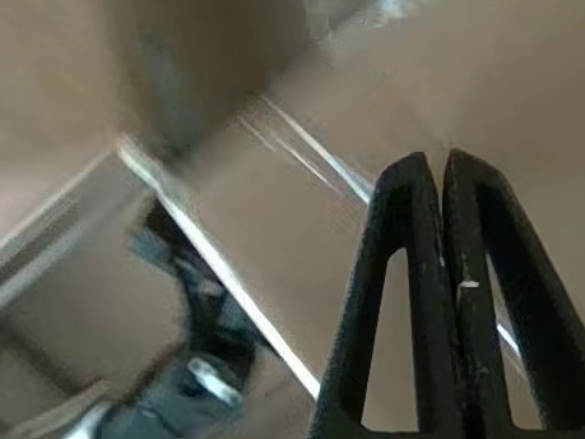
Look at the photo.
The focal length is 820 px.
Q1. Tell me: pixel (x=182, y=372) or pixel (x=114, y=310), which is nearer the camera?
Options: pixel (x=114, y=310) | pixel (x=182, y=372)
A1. pixel (x=182, y=372)

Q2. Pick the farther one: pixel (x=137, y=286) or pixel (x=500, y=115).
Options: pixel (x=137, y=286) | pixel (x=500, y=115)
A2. pixel (x=137, y=286)

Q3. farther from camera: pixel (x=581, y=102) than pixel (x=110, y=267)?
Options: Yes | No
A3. No

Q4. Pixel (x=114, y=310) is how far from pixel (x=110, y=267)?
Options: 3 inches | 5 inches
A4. 3 inches

